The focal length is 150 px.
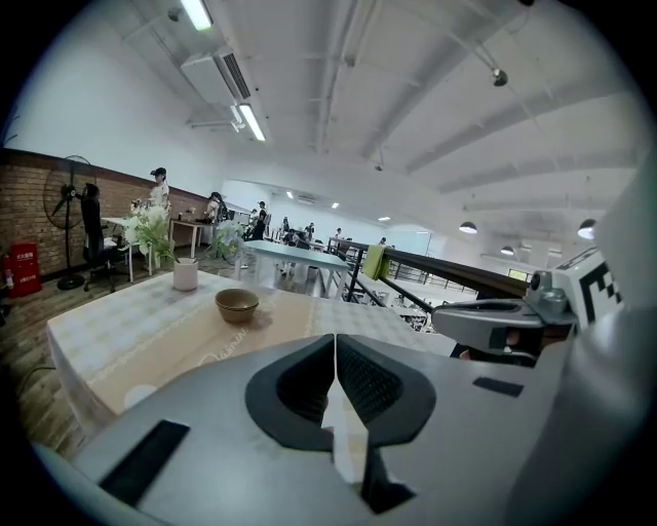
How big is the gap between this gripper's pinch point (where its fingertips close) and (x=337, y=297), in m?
1.58

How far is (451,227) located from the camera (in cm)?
430.1

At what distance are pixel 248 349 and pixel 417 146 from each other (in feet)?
14.26

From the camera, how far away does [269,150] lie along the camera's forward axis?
3.51 meters

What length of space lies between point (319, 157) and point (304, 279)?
3.21 meters

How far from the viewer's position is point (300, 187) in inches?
152.70

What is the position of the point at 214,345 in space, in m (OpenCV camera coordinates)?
(-0.238, 0.172, 0.248)

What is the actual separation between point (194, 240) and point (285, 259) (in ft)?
9.29

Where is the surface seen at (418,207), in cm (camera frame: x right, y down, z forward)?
(258.7, -161.8, 412.4)

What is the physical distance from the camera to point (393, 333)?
1.557 ft

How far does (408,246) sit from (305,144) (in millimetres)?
4413

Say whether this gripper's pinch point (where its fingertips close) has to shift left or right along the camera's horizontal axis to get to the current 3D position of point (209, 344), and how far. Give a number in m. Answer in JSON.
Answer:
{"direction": "left", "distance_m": 0.256}

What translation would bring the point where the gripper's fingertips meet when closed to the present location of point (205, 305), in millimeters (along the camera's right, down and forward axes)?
(-368, 74, 255)

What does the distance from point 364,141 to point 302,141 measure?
1.58 m

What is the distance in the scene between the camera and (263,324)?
1.238 ft

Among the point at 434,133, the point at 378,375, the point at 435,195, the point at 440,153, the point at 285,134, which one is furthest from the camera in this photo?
the point at 435,195

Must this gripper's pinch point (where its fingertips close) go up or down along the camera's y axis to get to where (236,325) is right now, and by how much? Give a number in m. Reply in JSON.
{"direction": "down", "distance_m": 0.107}

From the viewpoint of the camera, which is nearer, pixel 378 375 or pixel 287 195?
pixel 378 375

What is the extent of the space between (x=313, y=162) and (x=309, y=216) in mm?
1623

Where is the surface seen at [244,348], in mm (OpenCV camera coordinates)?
(-180, 182, 273)

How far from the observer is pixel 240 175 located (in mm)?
3623

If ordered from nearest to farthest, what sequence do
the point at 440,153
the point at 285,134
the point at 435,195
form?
the point at 440,153
the point at 285,134
the point at 435,195

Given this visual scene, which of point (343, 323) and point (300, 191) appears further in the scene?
point (300, 191)

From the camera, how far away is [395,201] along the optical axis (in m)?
4.08

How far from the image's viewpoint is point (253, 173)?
365.0cm

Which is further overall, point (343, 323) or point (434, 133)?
point (434, 133)

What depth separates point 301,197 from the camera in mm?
4552
